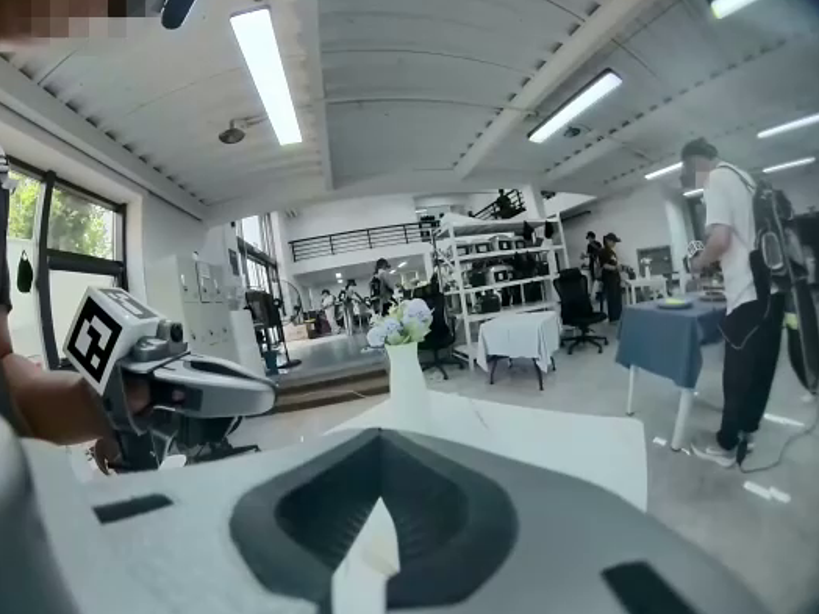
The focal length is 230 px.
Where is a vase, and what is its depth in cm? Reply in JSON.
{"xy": [408, 392], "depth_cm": 53.5}
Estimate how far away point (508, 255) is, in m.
3.049
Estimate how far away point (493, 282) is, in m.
3.013
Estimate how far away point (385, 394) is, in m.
2.675
